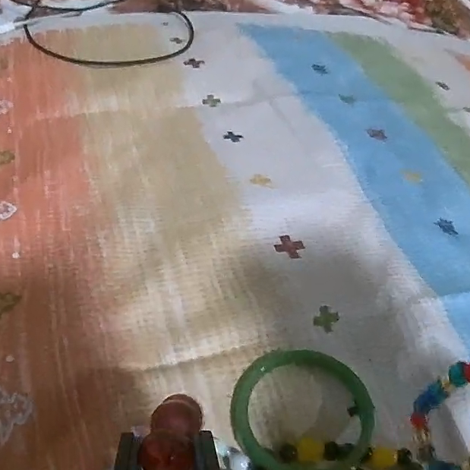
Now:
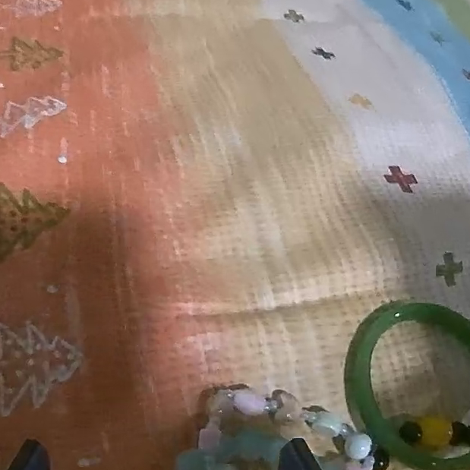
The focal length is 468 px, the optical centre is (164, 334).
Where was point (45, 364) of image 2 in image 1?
[7, 413]
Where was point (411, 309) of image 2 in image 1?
[288, 356]
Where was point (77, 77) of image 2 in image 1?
[24, 180]
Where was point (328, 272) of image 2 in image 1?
[218, 333]
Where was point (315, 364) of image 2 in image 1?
[206, 403]
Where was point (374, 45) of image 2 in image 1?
[282, 120]
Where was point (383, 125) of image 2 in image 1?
[279, 199]
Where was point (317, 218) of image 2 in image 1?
[213, 289]
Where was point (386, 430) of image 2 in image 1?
[263, 452]
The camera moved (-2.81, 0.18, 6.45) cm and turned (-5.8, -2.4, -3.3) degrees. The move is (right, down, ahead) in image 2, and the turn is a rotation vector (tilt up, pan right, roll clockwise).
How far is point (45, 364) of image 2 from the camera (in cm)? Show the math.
Match in image 1: (7, 413)
Lens distortion: too large to triangulate
Estimated depth ≈ 16.5 cm
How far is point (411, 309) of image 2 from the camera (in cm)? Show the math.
Match in image 1: (288, 356)
Lens distortion: too large to triangulate
Estimated depth ≈ 18.0 cm
